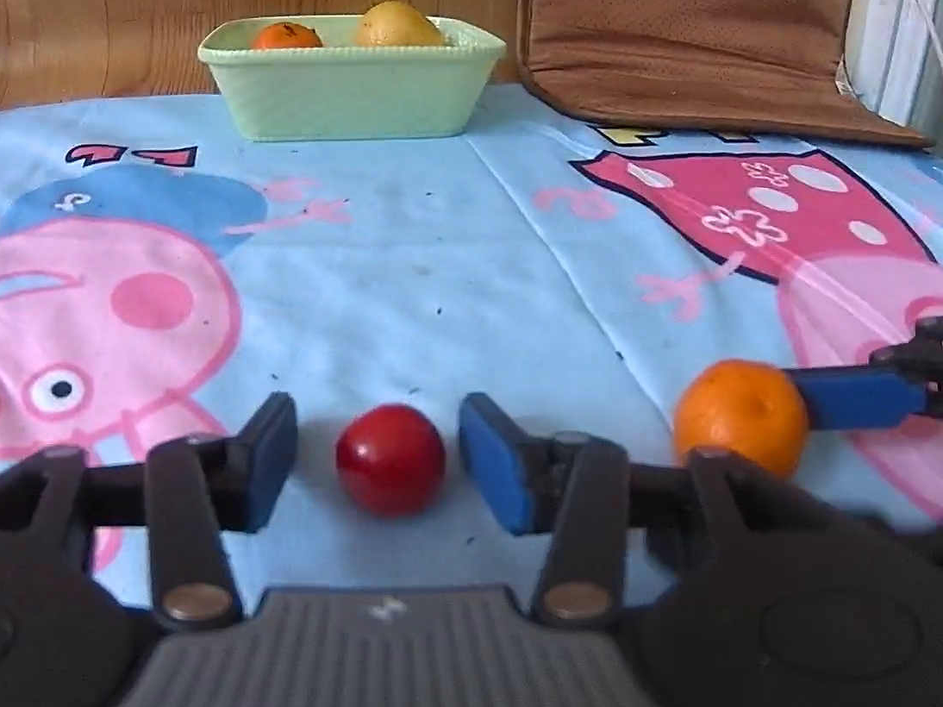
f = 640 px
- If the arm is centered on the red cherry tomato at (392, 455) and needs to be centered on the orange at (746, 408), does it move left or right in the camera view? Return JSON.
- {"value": "right"}
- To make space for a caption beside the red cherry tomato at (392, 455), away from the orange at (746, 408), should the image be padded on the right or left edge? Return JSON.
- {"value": "left"}
